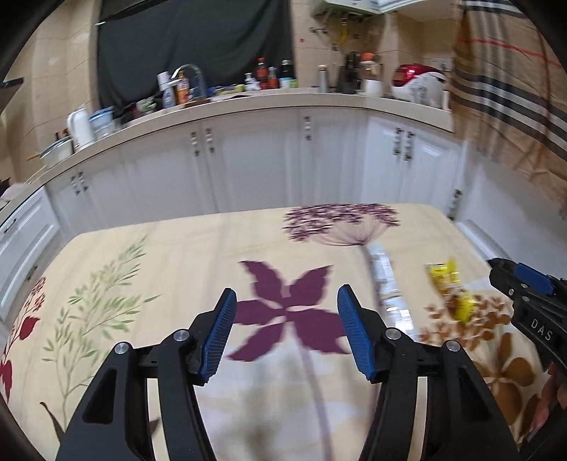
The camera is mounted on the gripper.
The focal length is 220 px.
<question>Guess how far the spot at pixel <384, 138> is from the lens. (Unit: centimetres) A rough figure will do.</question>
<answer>~82 cm</answer>
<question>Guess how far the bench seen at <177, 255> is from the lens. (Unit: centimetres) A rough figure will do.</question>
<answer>~25 cm</answer>
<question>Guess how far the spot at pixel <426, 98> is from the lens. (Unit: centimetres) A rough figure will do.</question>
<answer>~63 cm</answer>
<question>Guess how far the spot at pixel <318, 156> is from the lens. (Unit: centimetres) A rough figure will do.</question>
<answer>~100 cm</answer>
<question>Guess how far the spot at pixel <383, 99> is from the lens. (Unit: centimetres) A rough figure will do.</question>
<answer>~71 cm</answer>
